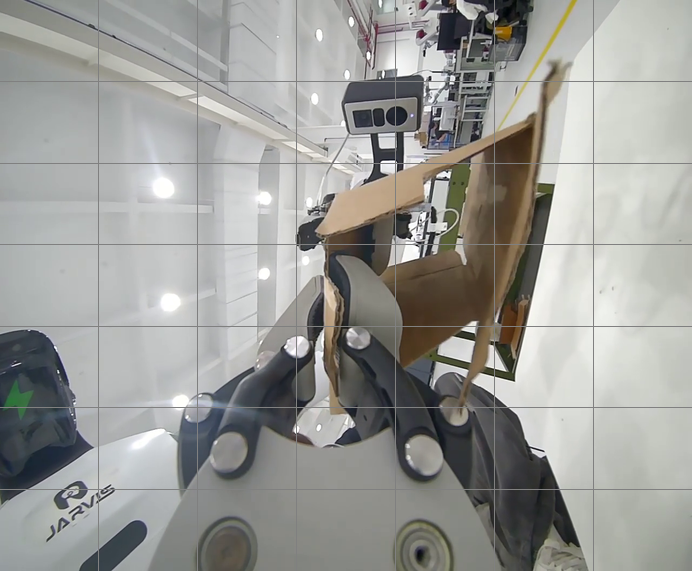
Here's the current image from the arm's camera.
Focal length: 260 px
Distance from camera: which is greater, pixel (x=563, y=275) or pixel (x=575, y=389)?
pixel (x=563, y=275)
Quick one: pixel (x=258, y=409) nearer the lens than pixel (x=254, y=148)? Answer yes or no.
yes
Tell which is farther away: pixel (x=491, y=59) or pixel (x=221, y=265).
pixel (x=221, y=265)
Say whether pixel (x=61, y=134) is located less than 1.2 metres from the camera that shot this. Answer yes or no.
no
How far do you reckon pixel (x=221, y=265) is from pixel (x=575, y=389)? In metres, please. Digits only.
4.25
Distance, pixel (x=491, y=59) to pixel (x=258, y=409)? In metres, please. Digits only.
3.79
